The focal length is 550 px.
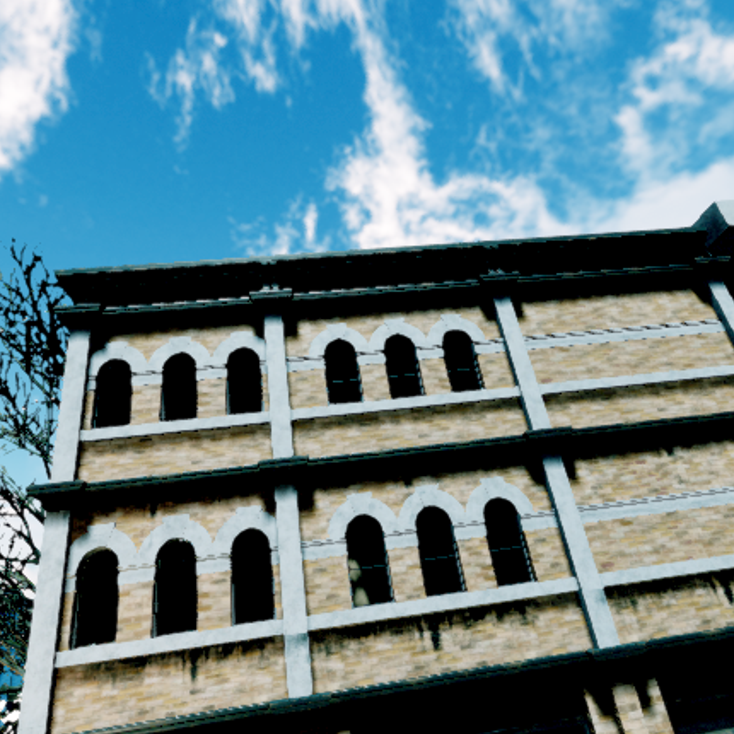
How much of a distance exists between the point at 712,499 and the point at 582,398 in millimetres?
2253

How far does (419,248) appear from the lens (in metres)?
9.40

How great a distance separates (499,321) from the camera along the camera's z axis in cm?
925

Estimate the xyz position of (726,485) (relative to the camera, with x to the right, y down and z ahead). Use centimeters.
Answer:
(536, 176, 843)

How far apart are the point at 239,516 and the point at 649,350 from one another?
7.15 meters

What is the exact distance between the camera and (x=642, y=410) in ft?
29.1

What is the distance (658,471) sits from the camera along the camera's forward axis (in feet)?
27.7

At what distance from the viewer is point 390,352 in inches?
359

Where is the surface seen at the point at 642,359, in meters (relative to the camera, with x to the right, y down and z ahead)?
(4.60, -0.15, 9.28)

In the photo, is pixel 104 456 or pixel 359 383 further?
pixel 359 383

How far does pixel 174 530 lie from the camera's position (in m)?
7.43

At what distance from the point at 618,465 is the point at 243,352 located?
6.07 metres

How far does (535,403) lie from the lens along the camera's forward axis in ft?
28.1

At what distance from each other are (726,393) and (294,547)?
24.0 ft

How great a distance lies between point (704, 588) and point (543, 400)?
324cm

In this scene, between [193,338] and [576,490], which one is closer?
[576,490]

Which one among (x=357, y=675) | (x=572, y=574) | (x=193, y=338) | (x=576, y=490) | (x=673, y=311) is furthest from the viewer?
(x=673, y=311)

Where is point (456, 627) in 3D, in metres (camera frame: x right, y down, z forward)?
(1.14, 3.34, 7.26)

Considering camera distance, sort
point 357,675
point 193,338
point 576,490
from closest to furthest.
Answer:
1. point 357,675
2. point 576,490
3. point 193,338

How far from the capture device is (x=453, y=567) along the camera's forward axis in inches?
305

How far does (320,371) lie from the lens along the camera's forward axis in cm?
867

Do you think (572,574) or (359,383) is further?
(359,383)

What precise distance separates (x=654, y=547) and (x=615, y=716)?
2.22 meters
